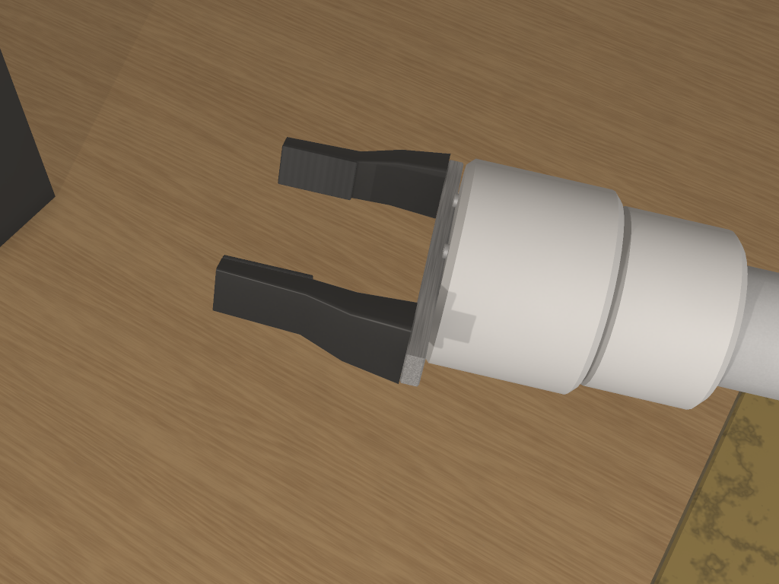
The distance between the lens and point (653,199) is 6.1 feet.
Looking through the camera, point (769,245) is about 5.9 feet away.
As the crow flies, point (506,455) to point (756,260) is 2.0 feet.
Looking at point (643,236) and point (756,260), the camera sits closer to point (643,236).
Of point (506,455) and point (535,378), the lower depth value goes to point (535,378).
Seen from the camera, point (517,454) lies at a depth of 5.1 feet.
